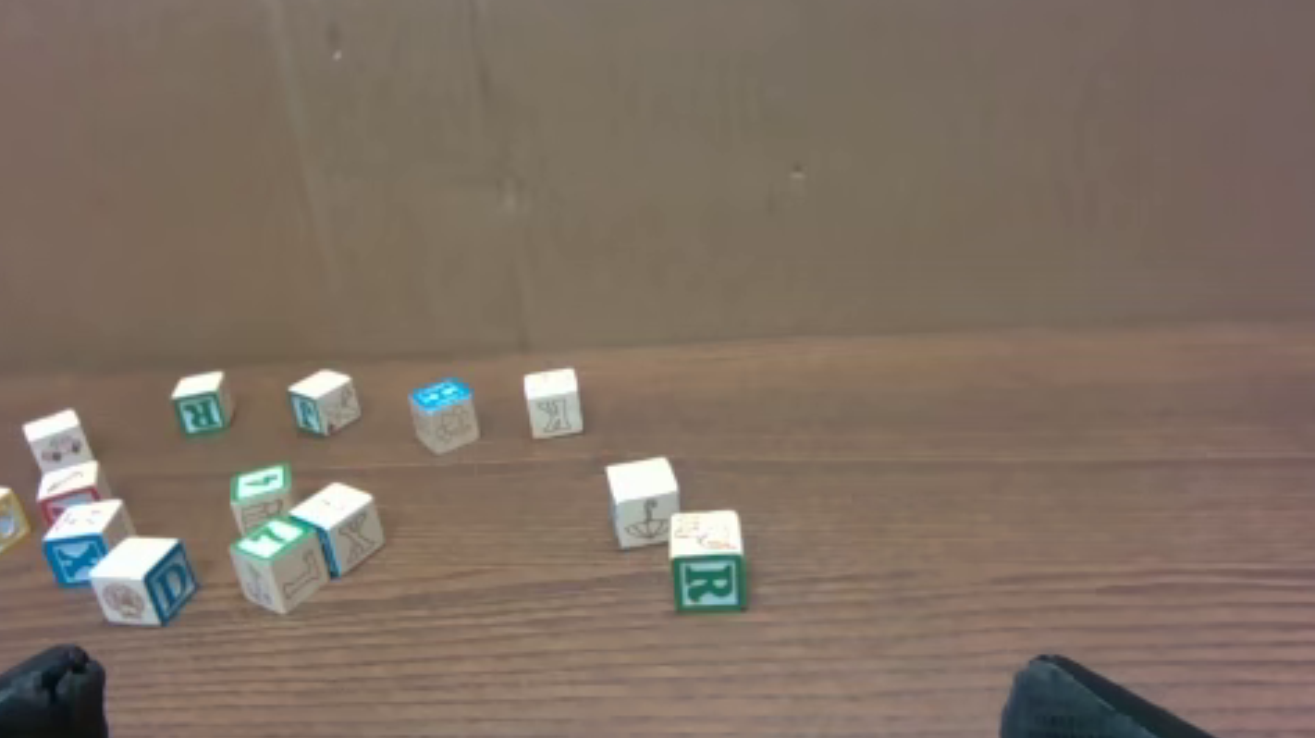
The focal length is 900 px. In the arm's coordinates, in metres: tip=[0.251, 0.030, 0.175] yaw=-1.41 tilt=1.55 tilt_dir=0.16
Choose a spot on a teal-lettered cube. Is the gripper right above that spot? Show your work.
Teal-lettered cube: at (706, 534)
Spot straight below the gripper: below the picture
Gap right in the picture ≈ 0.033 m
Gap up in the picture ≈ 0.240 m
Picture right, in the arm's axes = (cos(yaw), sin(yaw)) = (cos(-1.41), sin(-1.41)) = (0.160, -0.987)
Picture up, in the arm's axes = (-sin(yaw), cos(yaw)) = (0.987, 0.160)
Move = gap right × picture right + gap up × picture up = 0.033 × (0.160, -0.987) + 0.240 × (0.987, 0.160) = (0.242, 0.006) m
New position = tip + move = (0.251, 0.030) + (0.242, 0.006) = (0.493, 0.036) m
Length of the move = √(0.242² + 0.006²) = 0.242 m
Lined up (within 0.02 m)? 0.242 ≥ 0.02, so no
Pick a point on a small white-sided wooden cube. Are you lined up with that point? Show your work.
Small white-sided wooden cube: at (645, 484)
Spot straight below the gripper: below the picture
Gap right in the picture ≈ 0.010 m
Gap up in the picture ≈ 0.284 m
Picture right, in the arm's axes = (cos(yaw), sin(yaw)) = (cos(-1.41), sin(-1.41)) = (0.160, -0.987)
Picture up, in the arm's axes = (-sin(yaw), cos(yaw)) = (0.987, 0.160)
Move = gap right × picture right + gap up × picture up = 0.010 × (0.160, -0.987) + 0.284 × (0.987, 0.160) = (0.282, 0.036) m
New position = tip + move = (0.251, 0.030) + (0.282, 0.036) = (0.533, 0.066) m
Length of the move = √(0.282² + 0.036²) = 0.284 m
Lined up (within 0.02 m)? 0.284 ≥ 0.02, so no
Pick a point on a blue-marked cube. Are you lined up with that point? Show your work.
Blue-marked cube: at (95, 525)
Spot straight below the gripper: below the picture
Gap right in the picture ≈ -0.268 m
Gap up in the picture ≈ 0.302 m
Picture right, in the arm's axes = (cos(yaw), sin(yaw)) = (cos(-1.41), sin(-1.41)) = (0.160, -0.987)
Picture up, in the arm's axes = (-sin(yaw), cos(yaw)) = (0.987, 0.160)
Move = gap right × picture right + gap up × picture up = -0.268 × (0.160, -0.987) + 0.302 × (0.987, 0.160) = (0.255, 0.313) m
New position = tip + move = (0.251, 0.030) + (0.255, 0.313) = (0.506, 0.343) m
Length of the move = √(0.255² + 0.313²) = 0.404 m
Lined up (within 0.02 m)? 0.404 ≥ 0.02, so no
